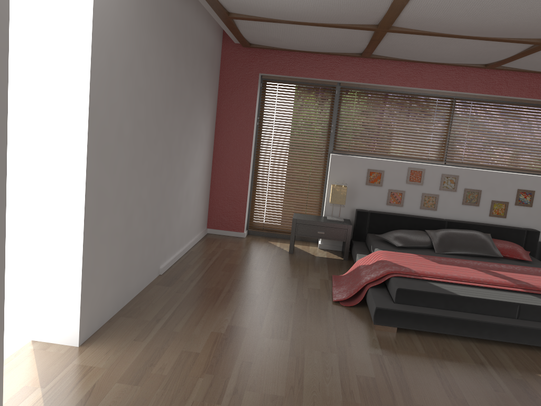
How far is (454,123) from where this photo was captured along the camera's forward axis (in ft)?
19.5

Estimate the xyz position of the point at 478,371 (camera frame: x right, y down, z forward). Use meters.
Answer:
(1.35, 1.10, 3.05)

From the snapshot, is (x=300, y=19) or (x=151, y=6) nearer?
(x=151, y=6)

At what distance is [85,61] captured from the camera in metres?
2.59

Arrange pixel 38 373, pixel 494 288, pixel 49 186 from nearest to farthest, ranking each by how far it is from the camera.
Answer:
pixel 38 373 < pixel 49 186 < pixel 494 288

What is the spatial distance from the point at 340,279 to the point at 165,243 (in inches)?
68.6

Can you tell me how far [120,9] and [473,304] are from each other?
3237 mm

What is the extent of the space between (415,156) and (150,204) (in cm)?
365

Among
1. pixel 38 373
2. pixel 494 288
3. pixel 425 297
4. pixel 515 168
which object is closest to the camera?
pixel 38 373

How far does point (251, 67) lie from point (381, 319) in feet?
11.9

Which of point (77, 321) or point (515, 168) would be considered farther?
point (515, 168)

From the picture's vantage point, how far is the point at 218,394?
2.48 m

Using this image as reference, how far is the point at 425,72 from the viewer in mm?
5654

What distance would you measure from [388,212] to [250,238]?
1.78m

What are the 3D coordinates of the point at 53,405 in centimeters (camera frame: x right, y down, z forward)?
(-104, 97, 225)

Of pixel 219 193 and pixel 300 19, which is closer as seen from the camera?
pixel 300 19

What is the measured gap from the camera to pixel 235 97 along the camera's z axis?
5906 millimetres

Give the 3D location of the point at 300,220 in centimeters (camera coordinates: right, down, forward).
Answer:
(36, 20, 550)

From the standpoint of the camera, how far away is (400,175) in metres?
5.75

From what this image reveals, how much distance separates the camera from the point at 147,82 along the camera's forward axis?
347 cm

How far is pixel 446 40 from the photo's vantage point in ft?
13.7

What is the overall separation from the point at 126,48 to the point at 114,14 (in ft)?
0.85

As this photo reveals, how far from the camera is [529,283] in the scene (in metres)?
3.95
